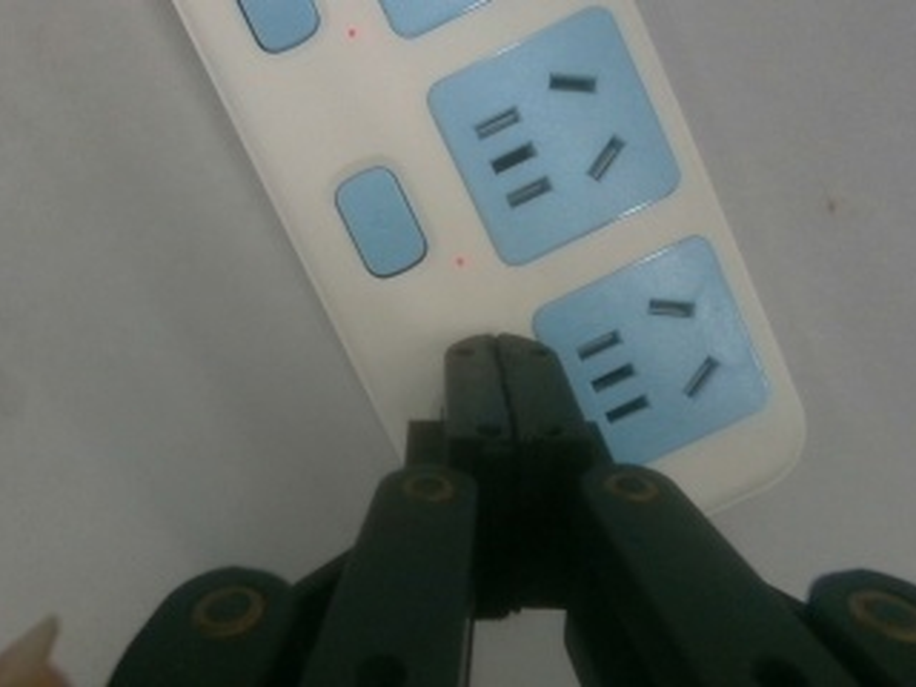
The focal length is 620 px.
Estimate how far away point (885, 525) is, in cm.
15.0
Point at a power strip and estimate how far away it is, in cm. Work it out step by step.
Pixel: (465, 130)
Edge pixels: (329, 312), (689, 136)
Apparent span = √((689 - 329)² + (312 - 136)²) = 401 px
Physical span ≈ 7.0 cm
Distance from the camera = focal length × physical span / apparent span = 620 × 7.0 / 401 = 10.8 cm
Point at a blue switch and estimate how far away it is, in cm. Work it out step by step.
Pixel: (376, 207)
Edge pixels: (358, 176), (405, 271)
Apparent span = √((405 - 358)² + (271 - 176)²) = 106 px
Physical span ≈ 1.8 cm
Distance from the camera = focal length × physical span / apparent span = 620 × 1.8 / 106 = 10.5 cm
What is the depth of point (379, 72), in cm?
10.4
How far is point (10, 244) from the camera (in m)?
0.135
